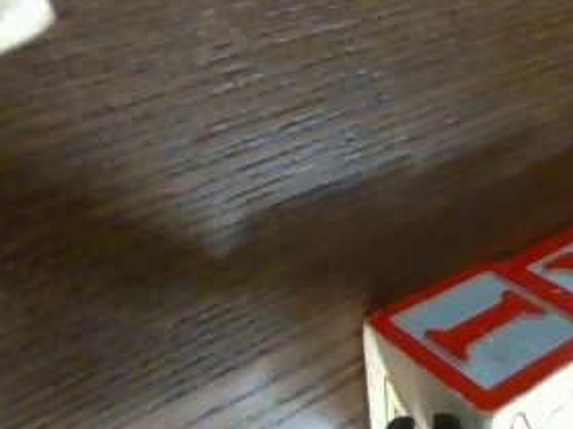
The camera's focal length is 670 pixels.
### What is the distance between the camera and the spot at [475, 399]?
Estimated at 8.9 cm.

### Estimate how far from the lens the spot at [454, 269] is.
The camera is 11.6 cm from the spot at [454, 269].

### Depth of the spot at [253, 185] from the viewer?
About 9.2 cm from the camera.

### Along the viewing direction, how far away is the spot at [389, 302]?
Approximately 11.1 cm.

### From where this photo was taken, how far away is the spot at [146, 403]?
9.6 cm or so.

